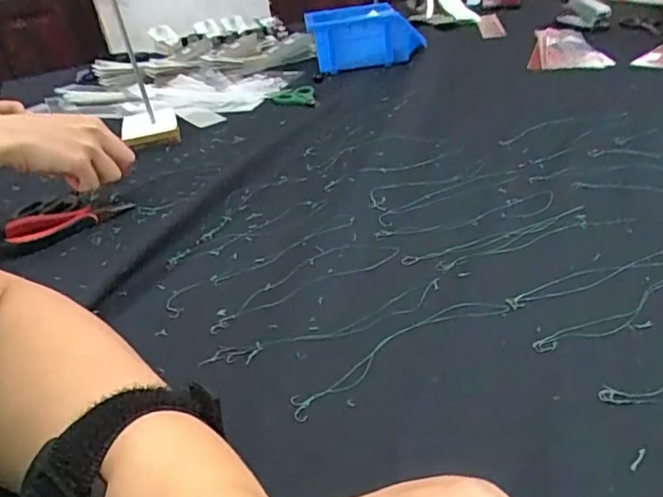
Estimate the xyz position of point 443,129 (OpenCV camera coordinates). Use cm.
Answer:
(11.8, -12.6, 58.3)

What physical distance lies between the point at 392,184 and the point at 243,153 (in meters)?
0.190

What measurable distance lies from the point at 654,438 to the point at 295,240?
274 mm

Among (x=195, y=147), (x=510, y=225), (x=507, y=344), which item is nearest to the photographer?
(x=507, y=344)

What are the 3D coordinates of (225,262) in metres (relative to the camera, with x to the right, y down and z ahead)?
(-0.084, 0.011, 0.437)

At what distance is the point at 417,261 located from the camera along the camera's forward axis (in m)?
0.407

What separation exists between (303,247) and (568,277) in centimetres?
19.3

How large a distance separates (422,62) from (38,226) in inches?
23.82

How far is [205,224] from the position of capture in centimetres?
48.7

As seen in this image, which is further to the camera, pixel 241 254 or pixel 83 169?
pixel 83 169

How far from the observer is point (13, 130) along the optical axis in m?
0.462

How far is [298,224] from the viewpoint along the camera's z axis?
18.43 inches

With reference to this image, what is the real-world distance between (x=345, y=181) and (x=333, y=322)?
19.9 cm

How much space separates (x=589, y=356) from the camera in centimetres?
30.5

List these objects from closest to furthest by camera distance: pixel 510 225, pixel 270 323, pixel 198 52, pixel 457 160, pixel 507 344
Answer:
pixel 507 344 → pixel 270 323 → pixel 510 225 → pixel 457 160 → pixel 198 52

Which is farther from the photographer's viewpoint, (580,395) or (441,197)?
(441,197)

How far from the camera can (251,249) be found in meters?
0.448

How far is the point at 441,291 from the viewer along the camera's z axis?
1.219 feet

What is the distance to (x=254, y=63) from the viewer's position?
939 mm

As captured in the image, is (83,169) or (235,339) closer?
(235,339)

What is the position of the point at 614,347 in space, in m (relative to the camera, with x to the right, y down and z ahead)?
(0.159, 0.056, 0.311)

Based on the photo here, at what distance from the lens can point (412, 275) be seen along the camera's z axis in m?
0.392

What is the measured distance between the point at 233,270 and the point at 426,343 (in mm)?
167
